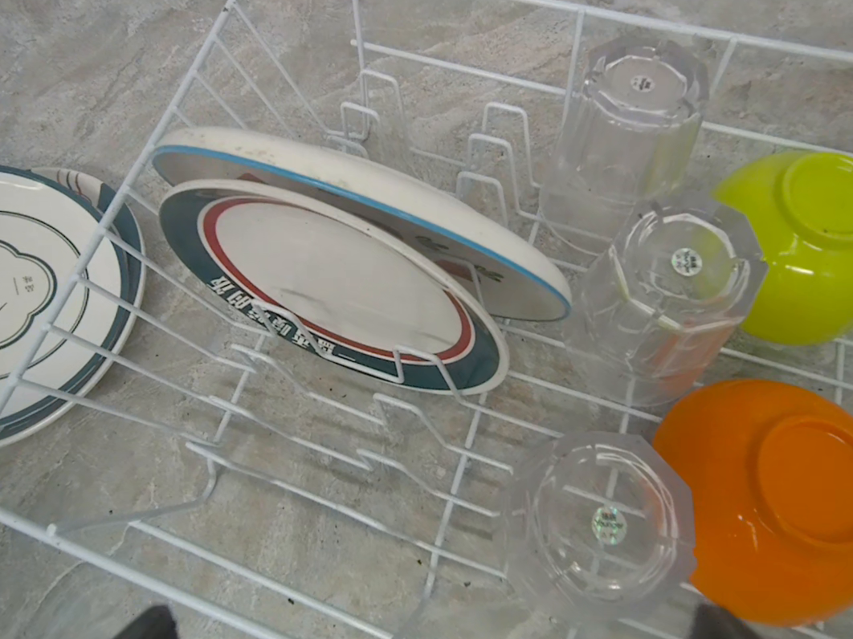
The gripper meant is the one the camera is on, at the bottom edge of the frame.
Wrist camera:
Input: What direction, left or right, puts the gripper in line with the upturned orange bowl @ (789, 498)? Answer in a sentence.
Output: To line up with the upturned orange bowl @ (789, 498), the gripper must shift right.
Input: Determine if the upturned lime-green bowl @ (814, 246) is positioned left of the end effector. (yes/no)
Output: no
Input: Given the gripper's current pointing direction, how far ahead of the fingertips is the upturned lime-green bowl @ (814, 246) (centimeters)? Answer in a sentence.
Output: The remaining forward travel before the fingers are even with the upturned lime-green bowl @ (814, 246) is 20.2 cm.
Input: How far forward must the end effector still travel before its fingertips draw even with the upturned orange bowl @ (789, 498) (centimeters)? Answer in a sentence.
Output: Moving straight along its axis, the tool tip reaches the level of the upturned orange bowl @ (789, 498) after 11.6 cm.
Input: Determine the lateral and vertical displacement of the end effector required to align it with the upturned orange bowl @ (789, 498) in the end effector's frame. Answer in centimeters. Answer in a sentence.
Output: The alignment correction needed for the upturned orange bowl @ (789, 498) in the gripper's own frame is 15.8 cm to the right and 8.0 cm down.
